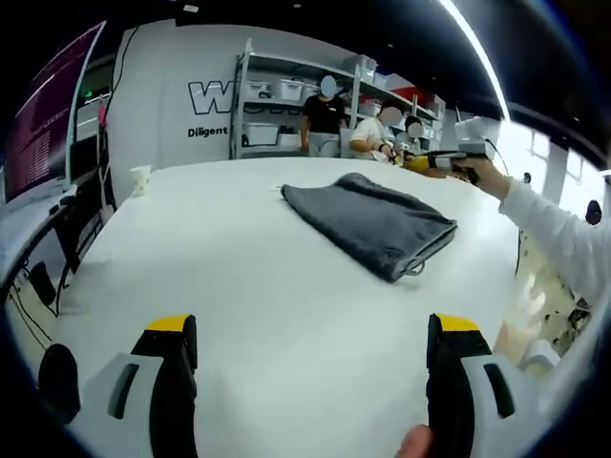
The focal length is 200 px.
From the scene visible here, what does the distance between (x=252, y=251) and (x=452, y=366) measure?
0.889 feet

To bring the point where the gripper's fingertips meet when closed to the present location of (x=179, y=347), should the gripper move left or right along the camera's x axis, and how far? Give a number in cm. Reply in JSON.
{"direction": "left", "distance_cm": 5.5}

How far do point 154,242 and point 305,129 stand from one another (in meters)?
2.049

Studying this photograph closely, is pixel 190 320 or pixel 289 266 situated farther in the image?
pixel 289 266

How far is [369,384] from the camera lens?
0.406ft

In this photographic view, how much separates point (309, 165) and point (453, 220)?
2.338 feet

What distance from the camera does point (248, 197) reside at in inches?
18.82

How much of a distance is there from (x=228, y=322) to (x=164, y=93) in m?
2.771

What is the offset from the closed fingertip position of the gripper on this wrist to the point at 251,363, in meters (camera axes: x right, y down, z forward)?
(-0.045, 0.061, 0.012)

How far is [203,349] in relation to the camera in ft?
0.449

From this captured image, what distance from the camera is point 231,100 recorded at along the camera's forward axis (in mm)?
2107

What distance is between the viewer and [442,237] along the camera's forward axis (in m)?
0.357

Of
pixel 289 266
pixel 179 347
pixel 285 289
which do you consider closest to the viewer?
pixel 179 347

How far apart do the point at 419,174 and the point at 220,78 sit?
2.548m

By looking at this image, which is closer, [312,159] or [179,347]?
[179,347]

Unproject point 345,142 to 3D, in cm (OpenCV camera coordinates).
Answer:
(35.2, -85.5, 185.5)

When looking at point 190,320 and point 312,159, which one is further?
point 312,159

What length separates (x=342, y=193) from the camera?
1.737 ft

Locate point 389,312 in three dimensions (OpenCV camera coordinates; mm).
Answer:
(89, 93, 198)

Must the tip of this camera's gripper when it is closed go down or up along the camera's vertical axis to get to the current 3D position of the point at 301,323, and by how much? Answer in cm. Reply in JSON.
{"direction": "down", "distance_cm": 4.1}

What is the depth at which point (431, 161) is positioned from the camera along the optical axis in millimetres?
350

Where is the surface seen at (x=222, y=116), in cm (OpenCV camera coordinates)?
(-112.2, -145.3, 215.7)

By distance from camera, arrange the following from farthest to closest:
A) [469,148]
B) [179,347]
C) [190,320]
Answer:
[469,148] → [190,320] → [179,347]

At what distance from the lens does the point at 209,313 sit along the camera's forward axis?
175 millimetres

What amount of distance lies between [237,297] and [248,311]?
25 millimetres

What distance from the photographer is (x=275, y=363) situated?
139mm

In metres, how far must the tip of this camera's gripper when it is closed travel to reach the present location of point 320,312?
0.081
